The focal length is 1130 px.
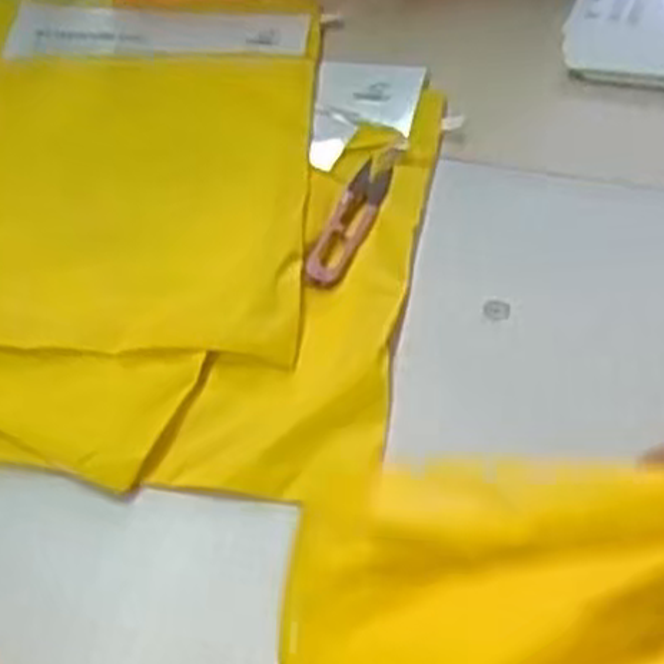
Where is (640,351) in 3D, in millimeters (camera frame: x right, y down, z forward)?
(170, 11, 645)

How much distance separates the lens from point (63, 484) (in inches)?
21.81

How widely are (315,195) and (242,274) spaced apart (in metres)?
0.070

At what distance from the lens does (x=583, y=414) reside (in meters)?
0.629

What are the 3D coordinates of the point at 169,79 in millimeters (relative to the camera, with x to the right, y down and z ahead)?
(-108, -167, 749)

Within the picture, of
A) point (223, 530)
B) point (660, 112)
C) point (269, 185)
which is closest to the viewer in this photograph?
point (223, 530)

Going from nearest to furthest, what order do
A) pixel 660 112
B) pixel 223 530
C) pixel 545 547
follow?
pixel 545 547, pixel 223 530, pixel 660 112

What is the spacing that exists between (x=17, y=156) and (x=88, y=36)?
125mm

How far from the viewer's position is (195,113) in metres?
0.723

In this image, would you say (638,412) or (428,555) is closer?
(428,555)

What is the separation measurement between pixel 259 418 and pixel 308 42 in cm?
32.4

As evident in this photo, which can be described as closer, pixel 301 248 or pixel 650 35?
pixel 301 248

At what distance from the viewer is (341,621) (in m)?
0.389

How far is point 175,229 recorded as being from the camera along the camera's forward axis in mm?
662

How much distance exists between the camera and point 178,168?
69.4 centimetres

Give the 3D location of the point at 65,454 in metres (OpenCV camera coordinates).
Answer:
(-0.135, 0.062, 0.560)

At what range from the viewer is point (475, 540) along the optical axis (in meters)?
0.407

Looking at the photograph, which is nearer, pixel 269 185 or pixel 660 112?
pixel 269 185

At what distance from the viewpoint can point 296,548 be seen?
0.407 m

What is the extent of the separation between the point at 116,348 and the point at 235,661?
7.42 inches

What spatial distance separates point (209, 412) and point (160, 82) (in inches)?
10.29

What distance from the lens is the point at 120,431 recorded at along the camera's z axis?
1.849ft

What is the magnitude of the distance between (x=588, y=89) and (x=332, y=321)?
268mm
